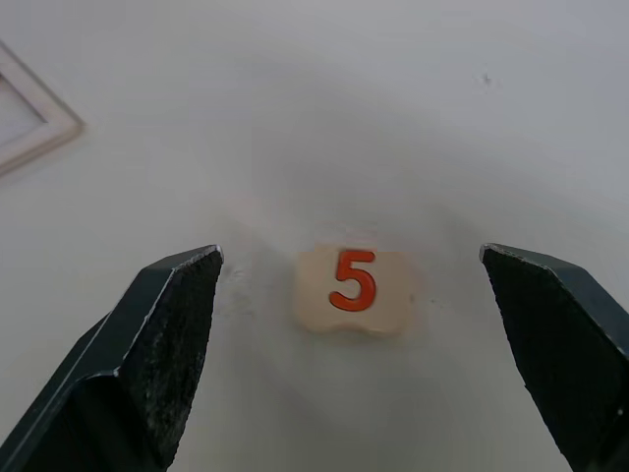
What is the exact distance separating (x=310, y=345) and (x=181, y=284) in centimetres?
4.7

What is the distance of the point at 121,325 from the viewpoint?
6.0 centimetres

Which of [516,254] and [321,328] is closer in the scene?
[516,254]

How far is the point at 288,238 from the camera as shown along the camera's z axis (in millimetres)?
126

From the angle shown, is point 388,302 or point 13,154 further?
point 13,154

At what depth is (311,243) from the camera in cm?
12.5

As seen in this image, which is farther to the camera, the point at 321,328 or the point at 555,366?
the point at 321,328

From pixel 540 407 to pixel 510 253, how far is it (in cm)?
3.3

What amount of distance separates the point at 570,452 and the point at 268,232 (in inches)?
3.68

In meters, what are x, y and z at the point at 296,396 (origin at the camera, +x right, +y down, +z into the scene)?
(-0.005, 0.042, 0.098)

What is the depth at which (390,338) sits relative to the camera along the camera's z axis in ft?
0.357

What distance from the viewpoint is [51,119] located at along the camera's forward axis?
14.8 centimetres

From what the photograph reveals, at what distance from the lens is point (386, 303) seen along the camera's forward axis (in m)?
0.114

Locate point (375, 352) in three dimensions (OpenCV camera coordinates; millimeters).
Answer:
(17, 33, 107)

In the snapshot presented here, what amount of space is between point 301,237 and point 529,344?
0.072 metres

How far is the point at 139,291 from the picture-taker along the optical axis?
2.64 inches

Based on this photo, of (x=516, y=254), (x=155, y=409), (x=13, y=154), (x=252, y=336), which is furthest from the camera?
(x=13, y=154)

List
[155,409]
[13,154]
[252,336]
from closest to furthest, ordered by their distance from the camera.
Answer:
1. [155,409]
2. [252,336]
3. [13,154]

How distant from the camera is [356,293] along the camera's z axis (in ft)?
0.381

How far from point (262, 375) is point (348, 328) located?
0.027 m

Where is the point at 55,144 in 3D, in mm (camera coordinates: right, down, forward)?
(-98, -34, 143)

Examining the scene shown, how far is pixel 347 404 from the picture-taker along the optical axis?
0.098 m

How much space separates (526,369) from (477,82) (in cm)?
13.7
